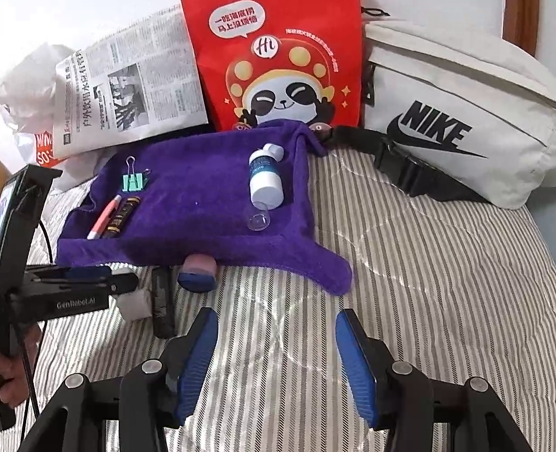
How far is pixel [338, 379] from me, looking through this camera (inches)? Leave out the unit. 7.2
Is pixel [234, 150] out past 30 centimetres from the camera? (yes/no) yes
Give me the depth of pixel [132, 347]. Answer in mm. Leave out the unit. 220
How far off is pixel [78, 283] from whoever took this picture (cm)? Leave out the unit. 16.4
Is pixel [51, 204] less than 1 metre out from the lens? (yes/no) yes
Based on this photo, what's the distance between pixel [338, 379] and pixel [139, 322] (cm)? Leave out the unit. 19.6
